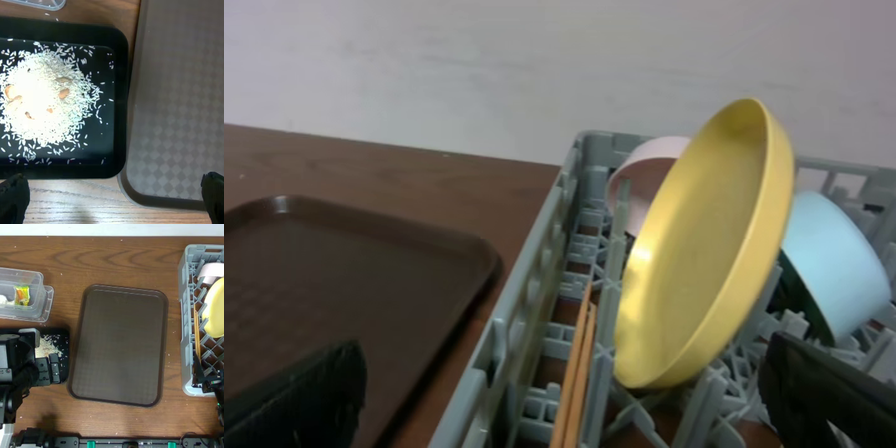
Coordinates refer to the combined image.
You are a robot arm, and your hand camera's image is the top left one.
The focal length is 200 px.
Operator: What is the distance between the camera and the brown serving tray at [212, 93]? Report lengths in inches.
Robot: 12.2
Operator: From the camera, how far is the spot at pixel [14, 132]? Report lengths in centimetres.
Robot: 26.1
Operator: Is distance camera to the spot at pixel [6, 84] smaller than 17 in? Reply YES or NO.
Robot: YES
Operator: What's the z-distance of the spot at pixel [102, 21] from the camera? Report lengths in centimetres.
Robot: 29.5
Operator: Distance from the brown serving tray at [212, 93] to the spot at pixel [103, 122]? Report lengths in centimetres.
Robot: 17.4
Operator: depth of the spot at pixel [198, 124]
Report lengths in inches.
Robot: 11.9
